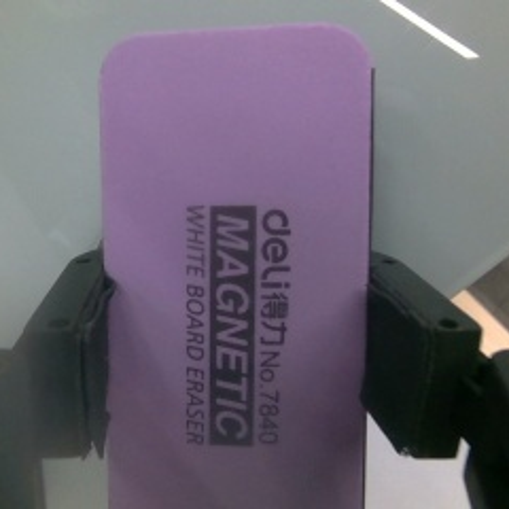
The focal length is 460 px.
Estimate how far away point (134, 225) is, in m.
0.087
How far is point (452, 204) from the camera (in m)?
0.111
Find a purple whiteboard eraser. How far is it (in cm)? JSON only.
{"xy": [236, 104], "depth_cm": 8.3}
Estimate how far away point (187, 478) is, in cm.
8.9
